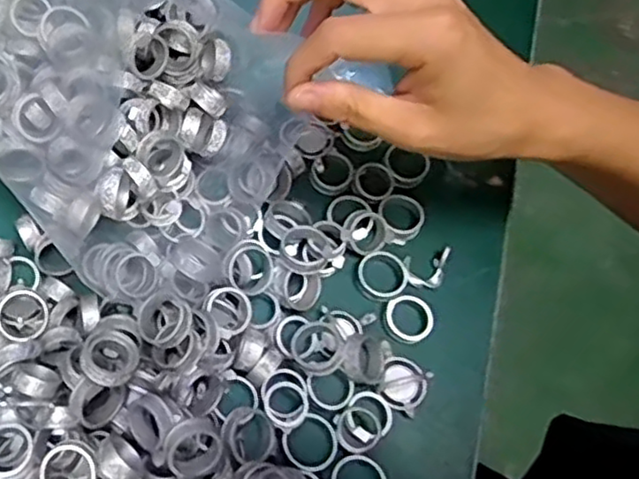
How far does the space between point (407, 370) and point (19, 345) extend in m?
0.204

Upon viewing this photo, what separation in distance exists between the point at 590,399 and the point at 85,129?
1157mm

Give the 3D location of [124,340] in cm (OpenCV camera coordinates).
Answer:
(-9.8, 5.0, 31.5)

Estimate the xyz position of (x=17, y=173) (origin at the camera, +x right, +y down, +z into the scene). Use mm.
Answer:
(-160, -34, 316)

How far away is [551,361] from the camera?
1.273 meters

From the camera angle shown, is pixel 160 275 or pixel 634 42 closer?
pixel 160 275

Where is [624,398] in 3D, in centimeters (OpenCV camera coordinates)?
(49.0, 25.7, 127.0)

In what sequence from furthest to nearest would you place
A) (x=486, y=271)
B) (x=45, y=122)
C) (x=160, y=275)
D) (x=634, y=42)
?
(x=634, y=42) > (x=486, y=271) > (x=160, y=275) > (x=45, y=122)

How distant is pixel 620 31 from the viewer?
142.8 cm

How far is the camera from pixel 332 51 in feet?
0.849

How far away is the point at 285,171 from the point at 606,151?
16.1 centimetres

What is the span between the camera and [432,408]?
1.213 ft

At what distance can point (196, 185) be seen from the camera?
0.382 meters

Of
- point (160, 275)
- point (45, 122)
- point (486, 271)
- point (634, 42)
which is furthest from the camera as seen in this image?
point (634, 42)

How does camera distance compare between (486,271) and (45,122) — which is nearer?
(45,122)

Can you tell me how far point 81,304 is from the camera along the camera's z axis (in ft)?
1.112

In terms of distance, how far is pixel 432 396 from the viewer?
0.370 m

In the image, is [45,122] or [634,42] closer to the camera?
[45,122]

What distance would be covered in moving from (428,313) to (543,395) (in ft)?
3.208

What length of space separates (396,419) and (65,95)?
0.790ft

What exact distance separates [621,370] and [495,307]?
37.70 inches

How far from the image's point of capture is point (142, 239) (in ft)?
1.165

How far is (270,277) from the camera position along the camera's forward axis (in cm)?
36.9
